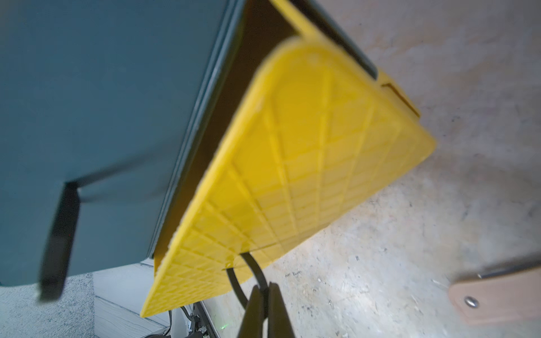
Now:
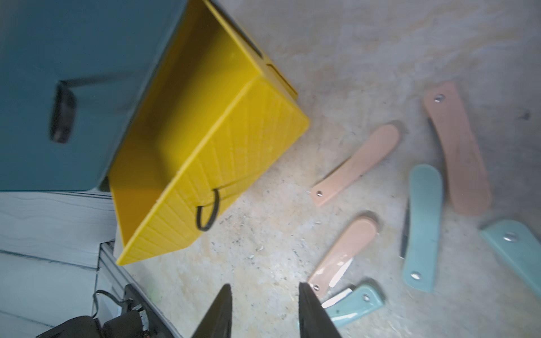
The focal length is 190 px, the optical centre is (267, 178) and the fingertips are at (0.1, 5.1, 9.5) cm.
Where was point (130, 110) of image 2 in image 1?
[169, 191]
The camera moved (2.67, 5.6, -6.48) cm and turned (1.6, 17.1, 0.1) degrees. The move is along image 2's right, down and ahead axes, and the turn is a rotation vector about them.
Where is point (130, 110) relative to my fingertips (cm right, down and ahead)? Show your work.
In image 1: (169, 191)
Lens distortion: small
Without the rotation = (169, 191) rotated by (-1.6, -17.1, -0.1) degrees = (81, 200)
Parallax in y = 200 − 110 = 90 px
Pixels from centre = 200 − 178 = 22 px
Depth = (focal length × move down − pixels from centre × move ahead) ÷ parallax = (190 × 5.6 − 22 × (-6.48)) ÷ 90 = (1064 − (-142.56)) ÷ 90 = 1206.56 ÷ 90 = 13.4 cm
Right of the camera ≈ -9.7 cm
Down from the camera ≈ -4.5 cm
Offset = (right, down, depth) − fingertips = (-9.7, -4.5, 13.4) − (0.1, 5.1, 9.5) = (-9.8, -9.6, 3.9) cm
Between the fingers? no
